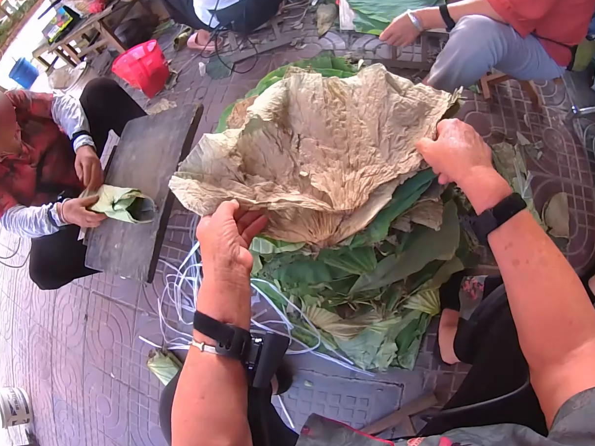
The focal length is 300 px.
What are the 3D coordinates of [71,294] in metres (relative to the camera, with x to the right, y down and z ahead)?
(-1.063, 0.324, 1.092)

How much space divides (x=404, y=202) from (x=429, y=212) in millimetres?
55

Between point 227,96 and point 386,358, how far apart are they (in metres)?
1.08

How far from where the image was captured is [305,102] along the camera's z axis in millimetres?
449

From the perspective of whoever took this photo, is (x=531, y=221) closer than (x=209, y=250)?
Yes

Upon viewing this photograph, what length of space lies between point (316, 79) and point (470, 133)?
0.841ft

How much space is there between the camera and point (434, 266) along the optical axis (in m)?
0.72

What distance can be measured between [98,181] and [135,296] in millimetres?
483

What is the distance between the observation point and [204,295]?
31.8 cm

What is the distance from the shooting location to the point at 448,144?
0.993 ft

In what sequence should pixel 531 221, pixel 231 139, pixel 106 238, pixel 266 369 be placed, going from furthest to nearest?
1. pixel 106 238
2. pixel 231 139
3. pixel 266 369
4. pixel 531 221

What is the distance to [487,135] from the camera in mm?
821

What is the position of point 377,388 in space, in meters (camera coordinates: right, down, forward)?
(0.216, 0.453, 0.714)

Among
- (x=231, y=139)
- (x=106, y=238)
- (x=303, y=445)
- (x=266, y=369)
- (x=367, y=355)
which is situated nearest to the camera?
(x=266, y=369)

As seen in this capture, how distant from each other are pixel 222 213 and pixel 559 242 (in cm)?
97.8

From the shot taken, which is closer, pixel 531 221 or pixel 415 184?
pixel 531 221

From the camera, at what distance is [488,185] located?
25.7 cm

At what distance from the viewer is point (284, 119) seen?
18.14 inches

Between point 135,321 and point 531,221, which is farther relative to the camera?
point 135,321

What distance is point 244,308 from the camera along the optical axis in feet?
1.09

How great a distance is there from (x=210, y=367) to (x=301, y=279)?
0.814ft

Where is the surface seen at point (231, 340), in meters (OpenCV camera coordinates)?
(-0.071, 0.125, 0.299)

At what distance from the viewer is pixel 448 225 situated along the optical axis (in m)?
0.53
